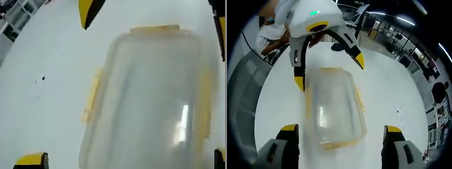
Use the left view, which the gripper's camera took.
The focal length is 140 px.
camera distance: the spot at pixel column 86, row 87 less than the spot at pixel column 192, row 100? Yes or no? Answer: no
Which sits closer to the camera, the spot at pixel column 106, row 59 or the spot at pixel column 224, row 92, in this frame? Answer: the spot at pixel column 224, row 92
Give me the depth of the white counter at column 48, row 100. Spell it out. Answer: twenty-nine centimetres
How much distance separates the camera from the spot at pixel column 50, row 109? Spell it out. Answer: twenty-seven centimetres
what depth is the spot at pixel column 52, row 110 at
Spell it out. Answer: twenty-seven centimetres
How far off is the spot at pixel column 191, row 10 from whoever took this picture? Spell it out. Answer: twenty-four centimetres
